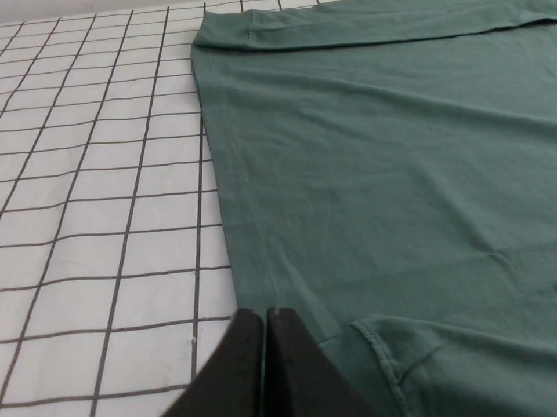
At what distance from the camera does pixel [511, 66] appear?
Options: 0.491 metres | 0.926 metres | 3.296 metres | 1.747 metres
0.491 metres
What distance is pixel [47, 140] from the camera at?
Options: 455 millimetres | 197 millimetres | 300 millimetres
455 millimetres
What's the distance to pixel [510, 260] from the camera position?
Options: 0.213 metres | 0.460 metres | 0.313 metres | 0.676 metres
0.313 metres
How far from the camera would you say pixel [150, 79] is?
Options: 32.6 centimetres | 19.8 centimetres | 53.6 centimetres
53.6 centimetres
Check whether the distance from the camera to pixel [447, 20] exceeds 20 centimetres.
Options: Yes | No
Yes
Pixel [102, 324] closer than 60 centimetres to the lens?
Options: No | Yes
Yes
